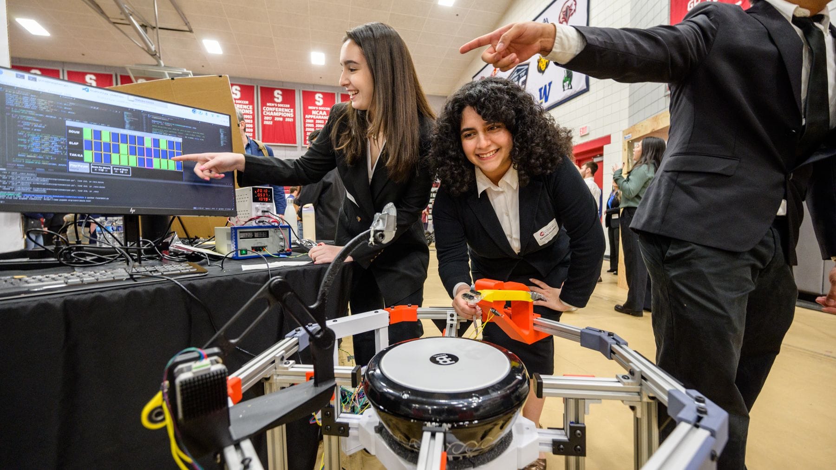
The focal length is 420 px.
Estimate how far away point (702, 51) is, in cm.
108.3
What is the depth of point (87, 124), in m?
1.200
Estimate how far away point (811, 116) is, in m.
1.048
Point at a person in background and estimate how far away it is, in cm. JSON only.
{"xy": [365, 173], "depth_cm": 146.8}
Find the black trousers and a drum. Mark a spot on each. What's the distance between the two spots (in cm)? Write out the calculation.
Black trousers: at (634, 266), depth ≈ 309.5 cm
Drum: at (447, 394), depth ≈ 77.1 cm
Gap in the image plane ≈ 153.7 cm
Depth gap = 309.5 - 77.1 = 232.4 cm
Total distance = sqrt(gap in the image plane^2 + depth gap^2) = sqrt(153.7^2 + 232.4^2) = 278.6 cm
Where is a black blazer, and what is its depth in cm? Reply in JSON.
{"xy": [363, 204], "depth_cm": 148.1}
